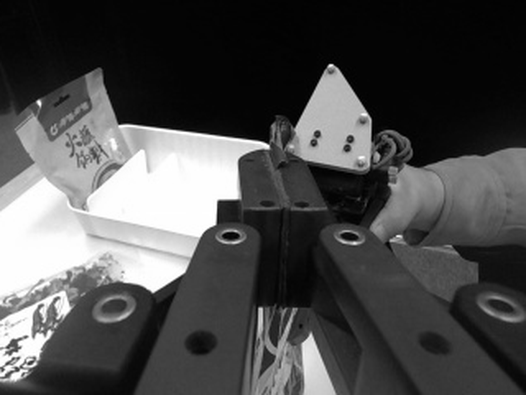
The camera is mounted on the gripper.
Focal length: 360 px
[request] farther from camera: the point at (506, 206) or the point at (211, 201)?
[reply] the point at (211, 201)
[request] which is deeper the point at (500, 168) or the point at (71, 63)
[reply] the point at (71, 63)
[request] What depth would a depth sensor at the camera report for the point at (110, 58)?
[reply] around 105.5 centimeters
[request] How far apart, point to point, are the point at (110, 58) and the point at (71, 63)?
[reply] around 22.8 centimeters
